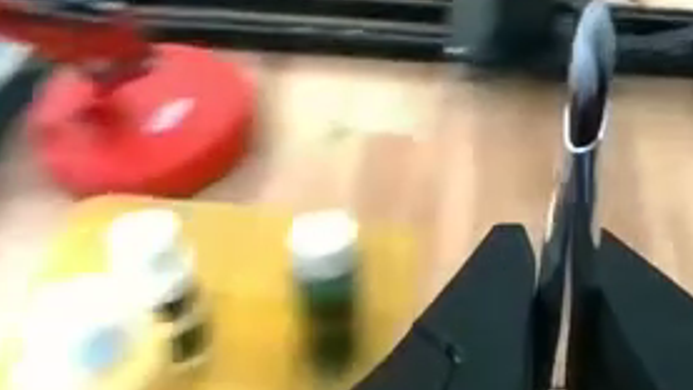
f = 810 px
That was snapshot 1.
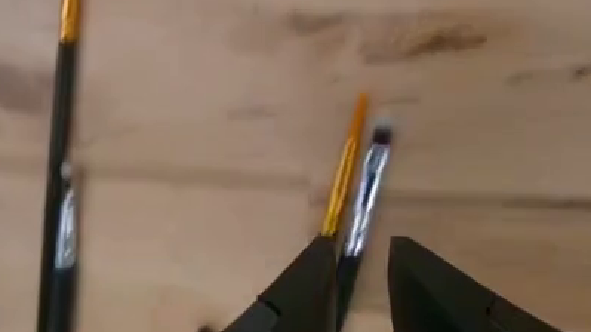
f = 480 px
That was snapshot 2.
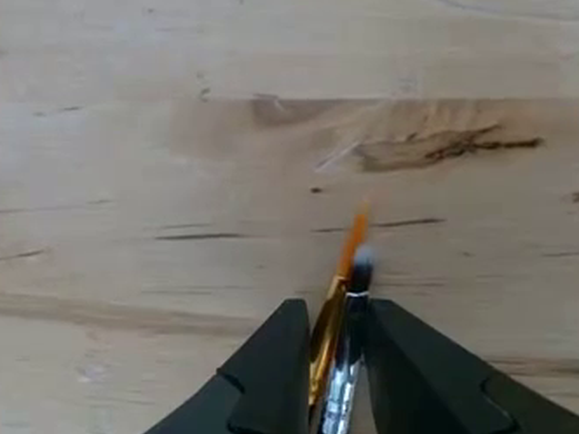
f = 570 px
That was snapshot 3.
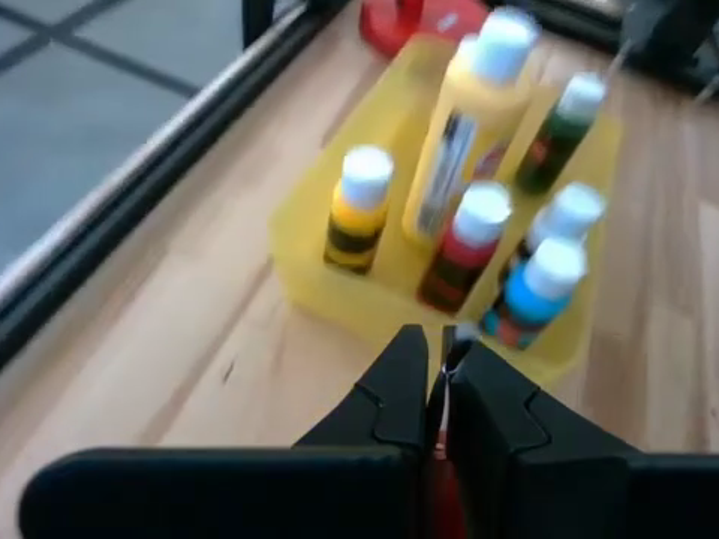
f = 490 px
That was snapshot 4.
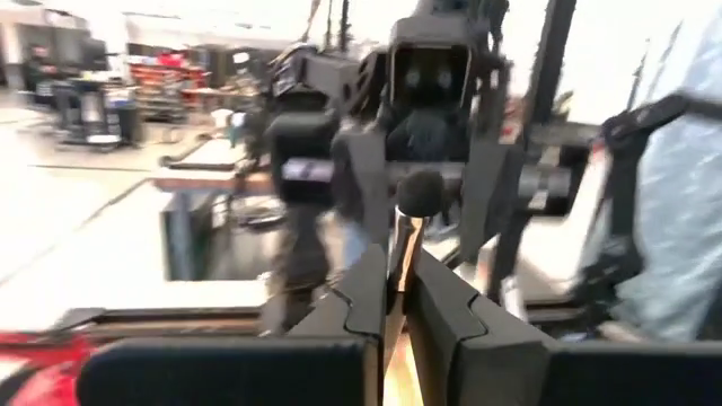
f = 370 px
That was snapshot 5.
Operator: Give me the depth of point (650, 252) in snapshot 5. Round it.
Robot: About 194 cm.
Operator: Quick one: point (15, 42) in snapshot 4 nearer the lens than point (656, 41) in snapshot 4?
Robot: No.
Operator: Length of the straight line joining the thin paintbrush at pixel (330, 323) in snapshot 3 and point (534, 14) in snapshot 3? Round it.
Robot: About 6 cm.
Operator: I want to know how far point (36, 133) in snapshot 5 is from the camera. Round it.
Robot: About 474 cm.
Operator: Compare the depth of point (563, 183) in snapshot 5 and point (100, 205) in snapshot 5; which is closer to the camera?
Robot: Point (563, 183) in snapshot 5.
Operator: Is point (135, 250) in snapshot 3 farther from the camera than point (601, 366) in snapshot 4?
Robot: No.
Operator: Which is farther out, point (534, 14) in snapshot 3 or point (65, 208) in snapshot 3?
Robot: Point (65, 208) in snapshot 3.
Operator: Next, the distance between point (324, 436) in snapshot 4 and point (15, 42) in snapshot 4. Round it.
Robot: About 214 cm.
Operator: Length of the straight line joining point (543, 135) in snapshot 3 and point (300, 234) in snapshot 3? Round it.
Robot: About 5 cm.
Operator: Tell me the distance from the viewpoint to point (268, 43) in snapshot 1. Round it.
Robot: About 67 cm.
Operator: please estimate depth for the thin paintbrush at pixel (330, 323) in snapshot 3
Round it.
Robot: About 11 cm.
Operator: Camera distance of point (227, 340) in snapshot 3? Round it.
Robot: About 12 cm.
